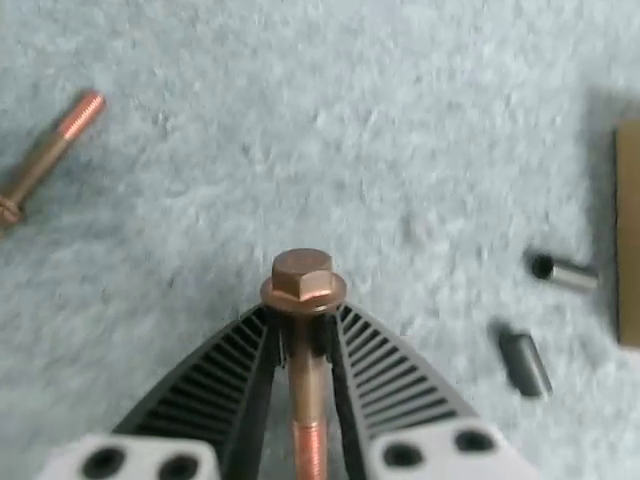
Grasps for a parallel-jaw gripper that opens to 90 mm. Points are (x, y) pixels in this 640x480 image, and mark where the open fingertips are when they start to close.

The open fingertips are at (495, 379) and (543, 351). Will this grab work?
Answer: Yes

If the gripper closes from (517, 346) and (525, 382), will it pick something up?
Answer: No

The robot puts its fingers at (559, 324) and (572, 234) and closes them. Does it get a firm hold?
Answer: Yes

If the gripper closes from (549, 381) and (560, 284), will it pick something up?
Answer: No

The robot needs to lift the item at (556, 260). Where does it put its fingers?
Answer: [[557, 306], [564, 247]]

